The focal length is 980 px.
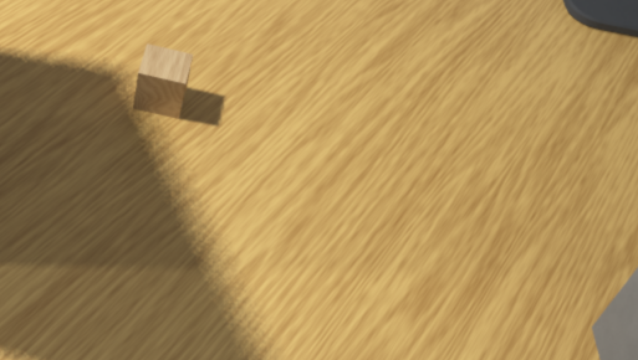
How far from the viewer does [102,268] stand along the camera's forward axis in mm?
564

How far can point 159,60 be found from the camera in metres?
0.655

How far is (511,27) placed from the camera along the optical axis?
0.846m

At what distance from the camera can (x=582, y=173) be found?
0.733 metres

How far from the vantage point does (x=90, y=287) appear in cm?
55.2

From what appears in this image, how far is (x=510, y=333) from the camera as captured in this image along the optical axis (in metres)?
0.607
